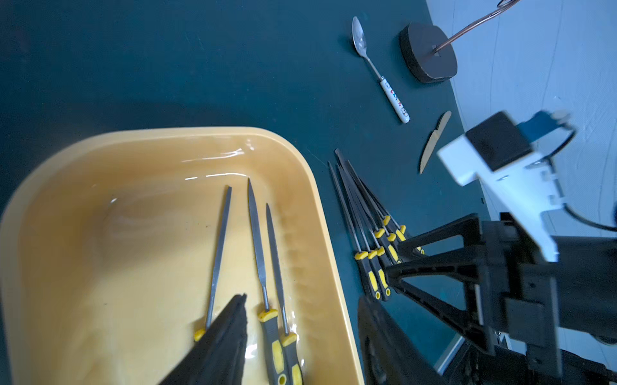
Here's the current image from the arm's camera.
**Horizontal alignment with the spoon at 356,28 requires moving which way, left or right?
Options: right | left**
right

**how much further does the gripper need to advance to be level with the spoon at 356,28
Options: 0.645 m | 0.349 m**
0.349 m

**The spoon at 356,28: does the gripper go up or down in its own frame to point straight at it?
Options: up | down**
up

